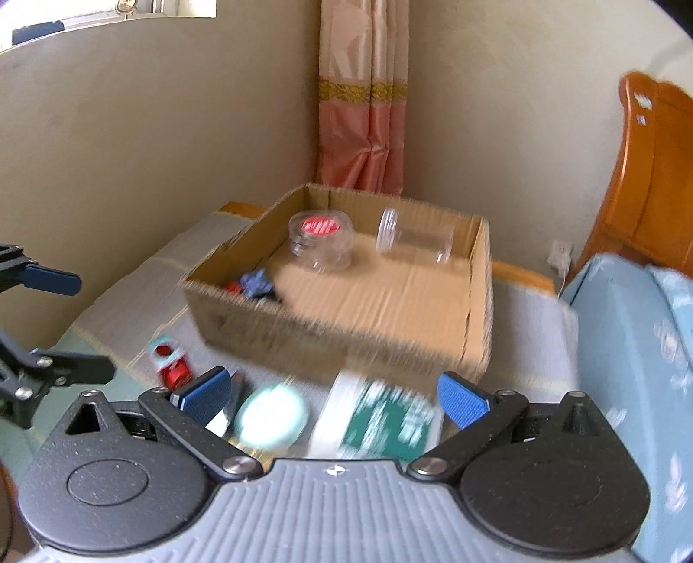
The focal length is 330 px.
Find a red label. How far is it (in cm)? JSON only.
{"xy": [318, 225], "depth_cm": 37.3}
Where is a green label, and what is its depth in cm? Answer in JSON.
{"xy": [390, 419], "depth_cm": 20.6}
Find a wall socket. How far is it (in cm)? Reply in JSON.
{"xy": [559, 260], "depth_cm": 96.4}
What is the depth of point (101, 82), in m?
0.276
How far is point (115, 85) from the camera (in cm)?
30.0
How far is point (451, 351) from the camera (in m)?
0.282
